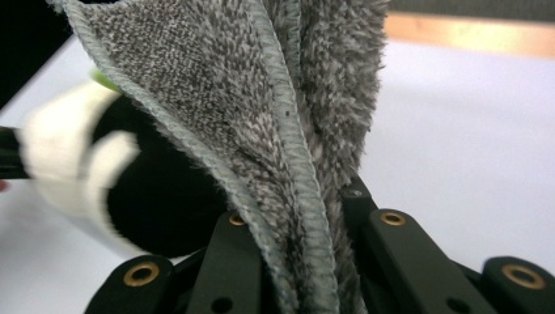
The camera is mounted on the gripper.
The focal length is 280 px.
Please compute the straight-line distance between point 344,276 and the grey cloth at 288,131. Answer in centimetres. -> I get 4.2 cm.
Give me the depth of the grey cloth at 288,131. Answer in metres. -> It's 0.079 m away.
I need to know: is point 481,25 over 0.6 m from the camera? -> No.
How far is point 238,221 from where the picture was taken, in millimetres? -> 78 mm or so.
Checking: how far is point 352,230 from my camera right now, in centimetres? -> Looks like 7.9 cm.
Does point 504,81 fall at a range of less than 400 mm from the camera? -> Yes.
